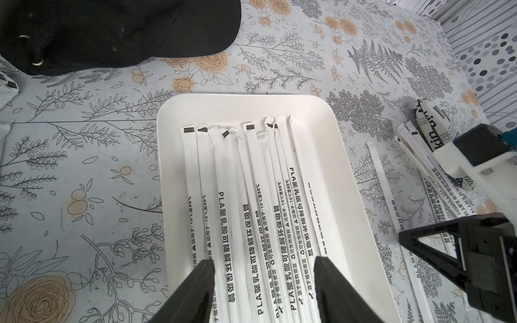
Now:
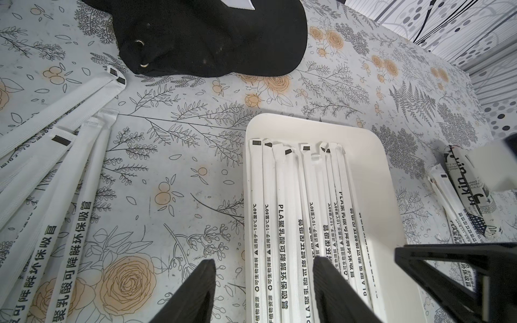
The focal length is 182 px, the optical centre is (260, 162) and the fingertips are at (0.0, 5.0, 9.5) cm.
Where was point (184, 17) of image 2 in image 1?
[71, 0]
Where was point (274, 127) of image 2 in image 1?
[202, 109]
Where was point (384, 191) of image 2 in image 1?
[339, 159]
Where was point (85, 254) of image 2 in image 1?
out of view
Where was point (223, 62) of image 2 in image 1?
[134, 45]
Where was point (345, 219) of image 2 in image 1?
[299, 196]
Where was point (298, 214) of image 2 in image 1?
[242, 199]
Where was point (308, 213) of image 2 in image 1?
[255, 196]
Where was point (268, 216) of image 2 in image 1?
[206, 206]
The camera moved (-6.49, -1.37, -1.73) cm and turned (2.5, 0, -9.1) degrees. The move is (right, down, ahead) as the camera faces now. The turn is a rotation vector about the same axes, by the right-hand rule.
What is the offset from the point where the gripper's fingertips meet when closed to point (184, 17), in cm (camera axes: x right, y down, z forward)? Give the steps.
Match in image 1: (71, 0)
Lens distortion: small
With the camera's turn undone = (71, 0) rotated by (-2.5, 0, 9.1) degrees = (105, -13)
Disparity in x = 105 - 184 = -79 px
Pixels from centre = 105 - 260 = -155 px
Depth = (focal length * move right - pixels from centre * move ahead) / disparity = (182 * (-6.49) - (-155) * (-1.73)) / (-79) = (-1181.18 - 268.15) / (-79) = -1449.33 / (-79) = 18.3 cm
Right of the camera ≈ -7.7 cm
Down from the camera ≈ -13.6 cm
From the fingertips = (right, down, depth) - fingertips = (-7.7, -13.6, 18.3) - (0.0, 5.0, 9.5) = (-7.7, -18.6, 8.8) cm
Between the fingers? no
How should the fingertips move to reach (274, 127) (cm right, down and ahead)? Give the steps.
Match in image 1: (202, 109)
Lens distortion: small
With the camera's turn undone = (202, 109) rotated by (-2.5, 0, 9.1) degrees = (211, 109)
Disparity in x = 211 - 274 = -63 px
Pixels from centre = 211 - 260 = -49 px
Depth = (focal length * move right - pixels from centre * move ahead) / disparity = (182 * (-6.49) - (-49) * (-1.73)) / (-63) = (-1181.18 - 84.77) / (-63) = -1265.95 / (-63) = 20.1 cm
Right of the camera ≈ 1.5 cm
Down from the camera ≈ -3.5 cm
From the fingertips = (right, down, depth) - fingertips = (1.5, -3.5, 20.1) - (0.0, 5.0, 9.5) = (1.5, -8.5, 10.6) cm
Between the fingers? no
